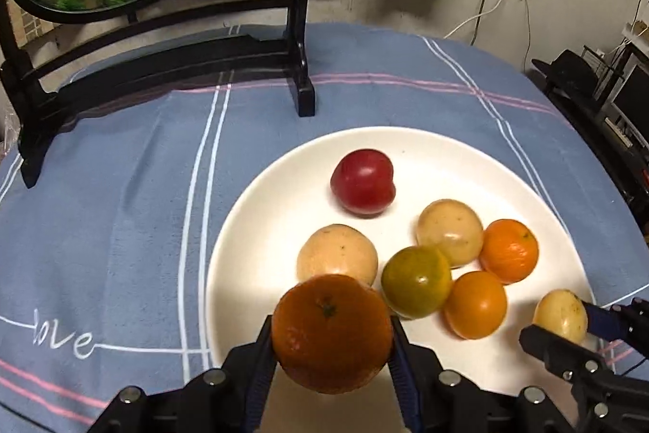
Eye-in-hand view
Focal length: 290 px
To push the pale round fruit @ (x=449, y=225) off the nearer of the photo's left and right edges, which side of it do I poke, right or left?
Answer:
left
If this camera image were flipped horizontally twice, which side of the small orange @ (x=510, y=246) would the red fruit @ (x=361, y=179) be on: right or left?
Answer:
left
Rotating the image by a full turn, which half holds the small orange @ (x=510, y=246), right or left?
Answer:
right
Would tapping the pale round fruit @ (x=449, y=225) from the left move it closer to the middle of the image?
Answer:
no
